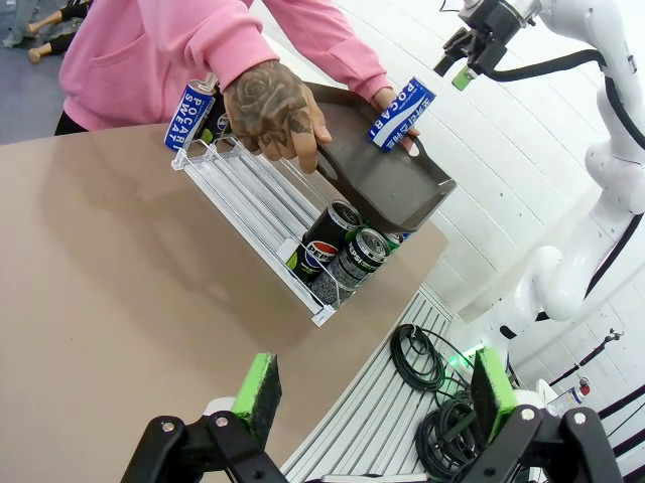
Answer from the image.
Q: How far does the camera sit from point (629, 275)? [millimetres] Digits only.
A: 1444
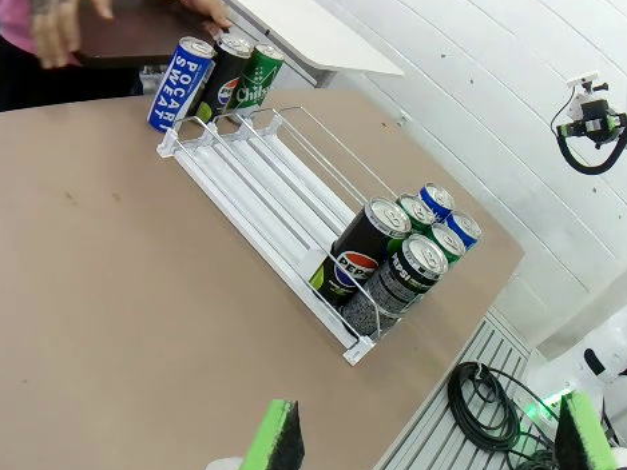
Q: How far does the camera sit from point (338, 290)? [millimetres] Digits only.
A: 545
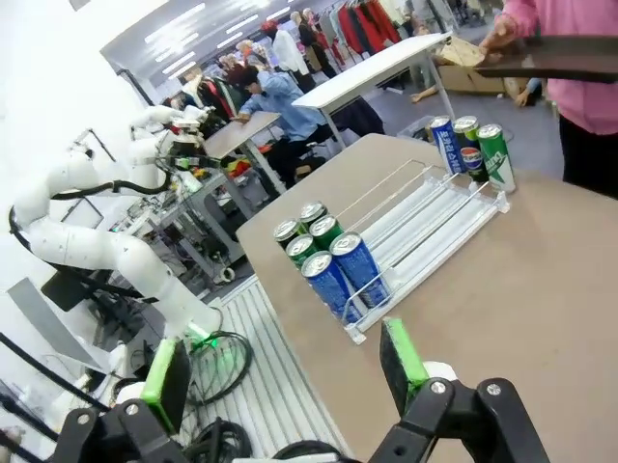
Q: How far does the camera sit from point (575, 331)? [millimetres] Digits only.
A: 355
